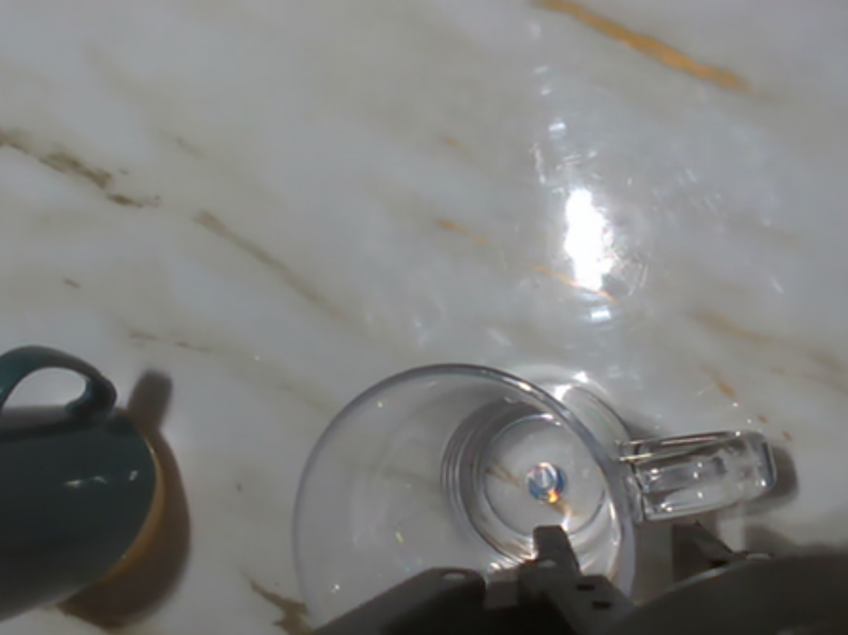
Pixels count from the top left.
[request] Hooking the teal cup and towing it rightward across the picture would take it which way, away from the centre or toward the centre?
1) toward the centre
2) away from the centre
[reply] 1
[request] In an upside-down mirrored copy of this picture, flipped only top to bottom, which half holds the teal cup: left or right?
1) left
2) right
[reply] 1
